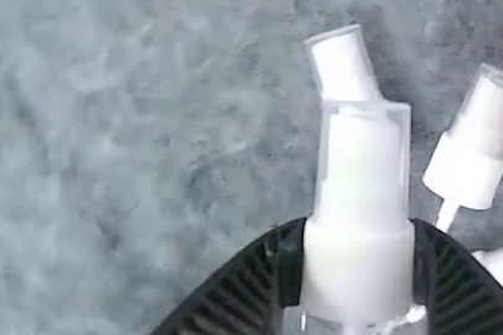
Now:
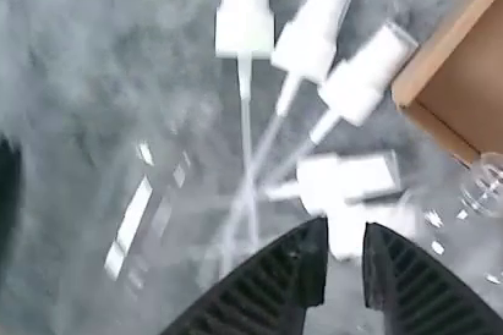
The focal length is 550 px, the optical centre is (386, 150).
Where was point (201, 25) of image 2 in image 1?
[274, 137]
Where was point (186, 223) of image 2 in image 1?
out of view
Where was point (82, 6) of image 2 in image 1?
[137, 155]
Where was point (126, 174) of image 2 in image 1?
hidden
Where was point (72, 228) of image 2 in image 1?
out of view
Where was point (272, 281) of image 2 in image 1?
on the gripper
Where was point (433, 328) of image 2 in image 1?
on the gripper
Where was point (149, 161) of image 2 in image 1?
hidden
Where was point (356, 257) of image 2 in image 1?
out of view
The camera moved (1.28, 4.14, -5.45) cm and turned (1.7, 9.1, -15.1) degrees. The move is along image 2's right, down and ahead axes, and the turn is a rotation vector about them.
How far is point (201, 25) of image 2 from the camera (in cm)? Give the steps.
Match in image 1: (274, 137)
Lens distortion: small
With the camera's turn undone = (274, 137) rotated by (-1.7, -9.1, 15.1) degrees = (186, 111)
Parallax in y = 111 - 25 = 86 px
Pixels from centre = 111 - 150 = -39 px
Depth = (focal length * move down - pixels from centre * move ahead) / parallax = (550 * 4.14 - (-39) * (-5.45)) / 86 = (2277 - 212.55) / 86 = 2064.45 / 86 = 24.0 cm
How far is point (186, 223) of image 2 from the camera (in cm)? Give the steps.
Match in image 1: out of view, so can't triangulate
Estimated depth ~ 25.7 cm
